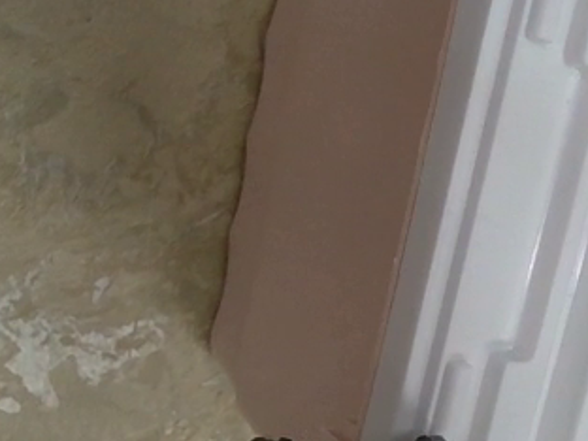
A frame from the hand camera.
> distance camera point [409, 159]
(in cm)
15.6
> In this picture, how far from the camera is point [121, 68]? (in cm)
25.9
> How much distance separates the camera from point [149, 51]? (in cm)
26.2
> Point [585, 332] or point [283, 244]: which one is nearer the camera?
point [585, 332]
